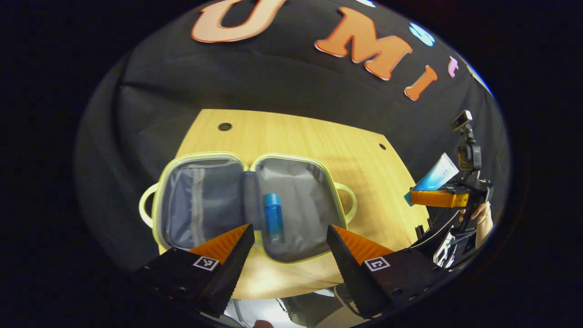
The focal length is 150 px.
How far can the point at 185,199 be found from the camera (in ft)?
0.874

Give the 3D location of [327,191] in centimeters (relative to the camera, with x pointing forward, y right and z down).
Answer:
(40.5, 10.4, 8.1)

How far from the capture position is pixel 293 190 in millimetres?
423

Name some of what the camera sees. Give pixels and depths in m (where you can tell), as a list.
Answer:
- tabletop [364, 155]
- blue bottle [273, 217]: 0.334 m
- open suitcase [248, 205]: 0.282 m

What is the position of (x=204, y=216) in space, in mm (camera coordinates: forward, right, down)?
(262, -189, 124)

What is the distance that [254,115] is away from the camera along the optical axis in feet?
1.950

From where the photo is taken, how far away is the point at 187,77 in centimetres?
32.1

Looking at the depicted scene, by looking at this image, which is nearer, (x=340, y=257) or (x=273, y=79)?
(x=340, y=257)

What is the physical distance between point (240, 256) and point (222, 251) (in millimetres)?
17

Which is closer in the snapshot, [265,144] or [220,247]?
[220,247]

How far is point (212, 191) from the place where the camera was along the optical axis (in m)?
0.306

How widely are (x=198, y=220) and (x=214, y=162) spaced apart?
6.79 inches

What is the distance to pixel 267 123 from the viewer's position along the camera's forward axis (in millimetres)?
580

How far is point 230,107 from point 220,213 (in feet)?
1.592

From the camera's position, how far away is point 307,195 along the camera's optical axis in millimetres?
421

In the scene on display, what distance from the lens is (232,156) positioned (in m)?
0.361

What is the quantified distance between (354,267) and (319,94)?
2.069ft

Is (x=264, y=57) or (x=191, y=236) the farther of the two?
(x=264, y=57)
